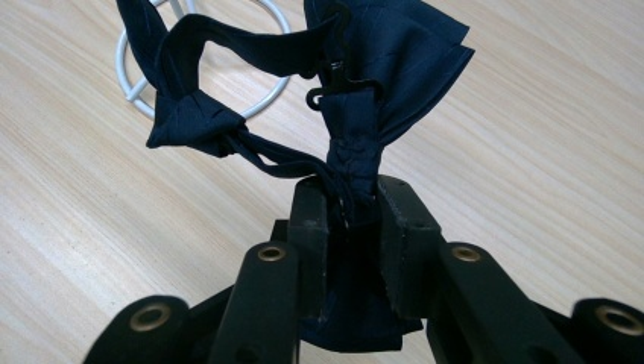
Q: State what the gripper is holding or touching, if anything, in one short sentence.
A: The gripper is holding a dark navy bow tie between its jaws.
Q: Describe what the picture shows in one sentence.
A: A black two-jaw gripper grasps a dark navy bow tie with its strap above a light wood-grain surface, with part of a round white wire-like object behind it.
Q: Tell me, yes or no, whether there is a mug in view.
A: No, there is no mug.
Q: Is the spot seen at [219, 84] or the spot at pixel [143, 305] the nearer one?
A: The spot at pixel [143, 305].
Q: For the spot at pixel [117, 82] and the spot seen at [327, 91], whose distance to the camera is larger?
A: The spot at pixel [117, 82].
